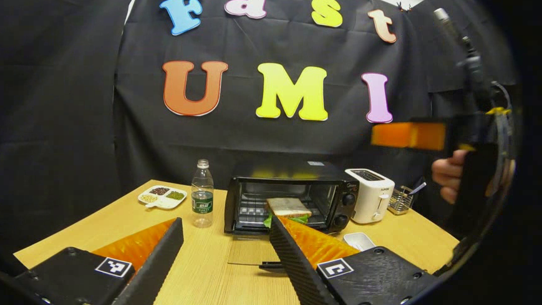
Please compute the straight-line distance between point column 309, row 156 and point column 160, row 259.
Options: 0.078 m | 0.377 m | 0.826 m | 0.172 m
0.826 m
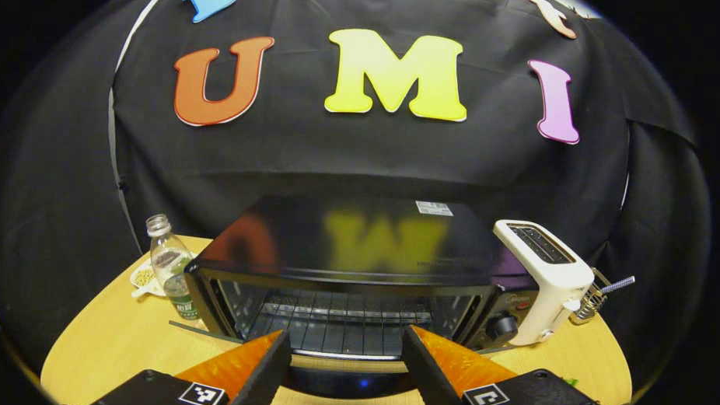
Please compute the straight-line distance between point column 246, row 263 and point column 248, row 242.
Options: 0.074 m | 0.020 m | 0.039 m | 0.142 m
0.039 m
